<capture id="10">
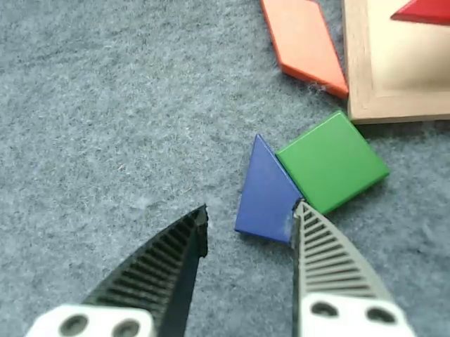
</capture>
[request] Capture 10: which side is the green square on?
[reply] Right
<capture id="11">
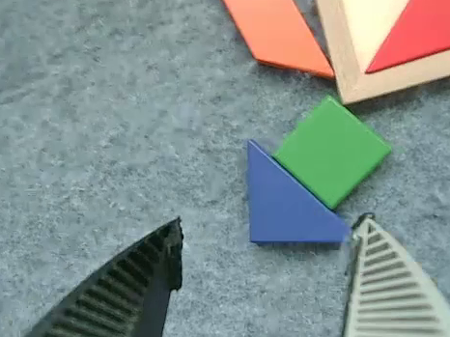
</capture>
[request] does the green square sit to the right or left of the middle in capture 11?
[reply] Right
